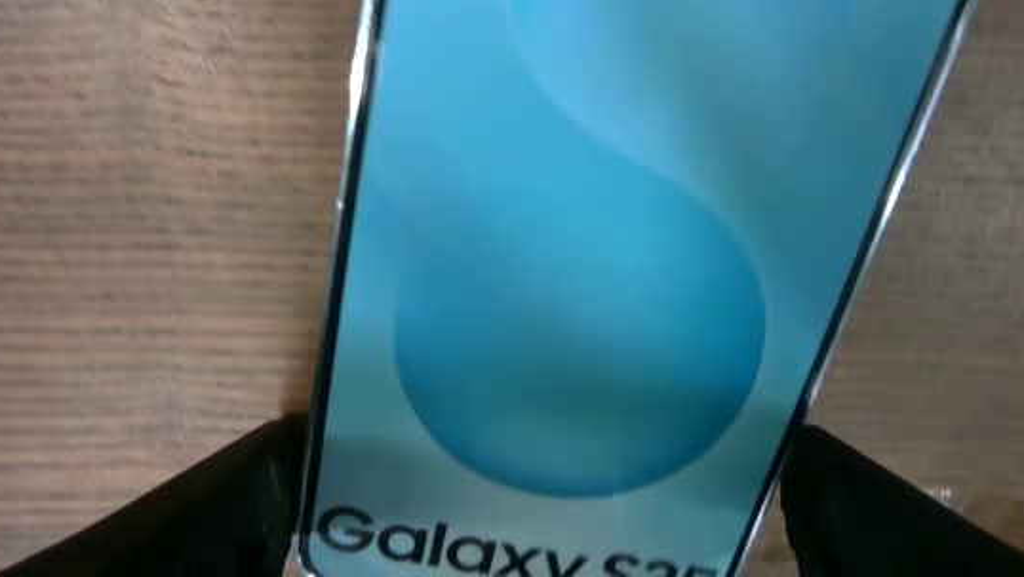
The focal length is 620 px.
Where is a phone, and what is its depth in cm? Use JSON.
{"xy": [651, 59], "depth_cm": 7.4}
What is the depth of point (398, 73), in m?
0.07
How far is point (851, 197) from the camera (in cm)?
8.2
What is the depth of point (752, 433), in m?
0.09
